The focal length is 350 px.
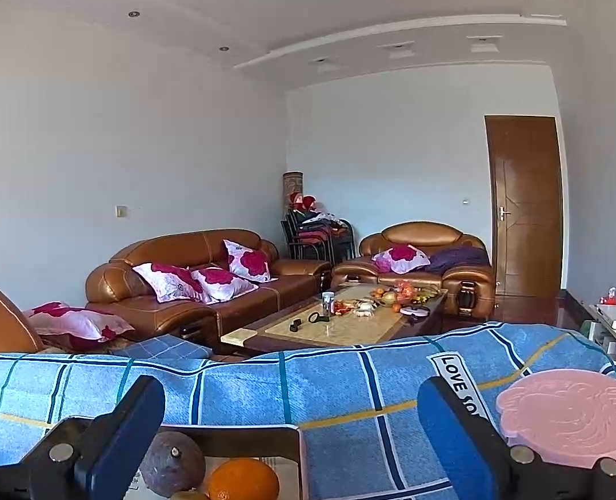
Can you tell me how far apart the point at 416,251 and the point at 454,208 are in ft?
3.208

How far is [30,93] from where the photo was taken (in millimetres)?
1734

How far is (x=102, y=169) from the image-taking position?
7.737 feet

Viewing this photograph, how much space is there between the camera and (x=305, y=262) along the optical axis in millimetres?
3614

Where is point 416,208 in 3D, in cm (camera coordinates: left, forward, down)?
(-128.6, 403.2, -51.2)

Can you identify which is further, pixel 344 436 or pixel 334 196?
pixel 334 196

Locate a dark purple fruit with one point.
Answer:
(171, 462)

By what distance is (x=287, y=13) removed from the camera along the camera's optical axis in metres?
2.767

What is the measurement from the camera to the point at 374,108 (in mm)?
4167

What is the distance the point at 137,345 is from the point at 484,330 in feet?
4.630

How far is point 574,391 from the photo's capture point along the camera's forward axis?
0.165 meters

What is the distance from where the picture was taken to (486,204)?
12.160 ft

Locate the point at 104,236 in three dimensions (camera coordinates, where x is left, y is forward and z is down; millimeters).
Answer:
(1551, 2378, -132)

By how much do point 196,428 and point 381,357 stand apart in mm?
179

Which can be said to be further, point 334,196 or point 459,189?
point 334,196

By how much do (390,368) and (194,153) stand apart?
3.346m

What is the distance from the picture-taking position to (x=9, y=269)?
166.9cm

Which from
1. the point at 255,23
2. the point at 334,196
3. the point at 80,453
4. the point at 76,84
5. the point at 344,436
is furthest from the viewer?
the point at 334,196
